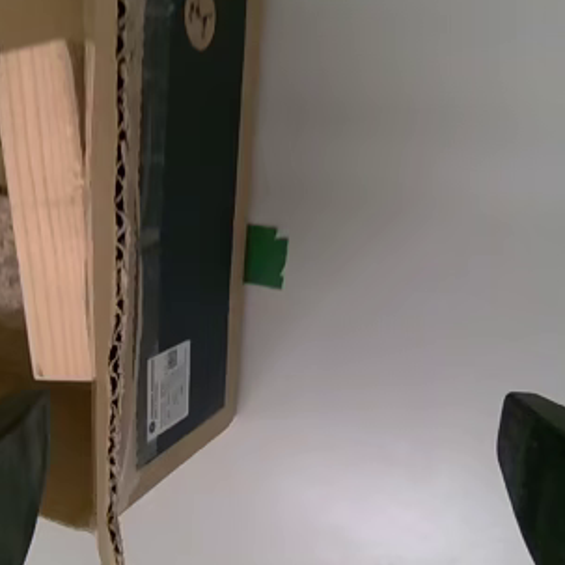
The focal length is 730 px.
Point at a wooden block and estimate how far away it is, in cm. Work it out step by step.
Pixel: (36, 79)
Opposite edges: (36, 46), (53, 379)
Apparent size = sqrt((53 - 36)**2 + (379 - 46)**2) = 333 px
Physical size ~ 12.4 cm
Distance = focal length * physical size / apparent size = 730 * 12.4 / 333 = 27.2 cm
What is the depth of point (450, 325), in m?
0.278
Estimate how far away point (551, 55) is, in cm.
24.6
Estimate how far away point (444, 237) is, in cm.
27.3
